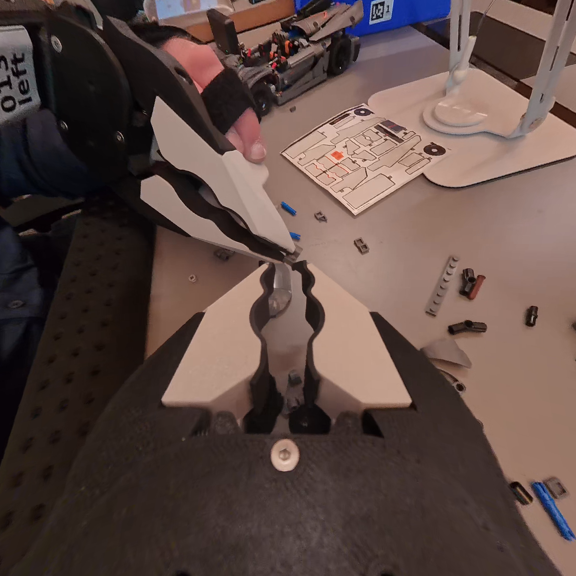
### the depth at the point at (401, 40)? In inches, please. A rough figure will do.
Looks like 18 in.

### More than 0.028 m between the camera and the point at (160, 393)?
yes

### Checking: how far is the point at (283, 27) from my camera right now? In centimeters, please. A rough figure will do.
About 38 cm.

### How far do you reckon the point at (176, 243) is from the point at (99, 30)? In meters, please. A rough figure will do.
approx 0.19 m

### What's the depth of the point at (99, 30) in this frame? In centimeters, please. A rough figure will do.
The depth is 11 cm.

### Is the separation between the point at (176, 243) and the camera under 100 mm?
no

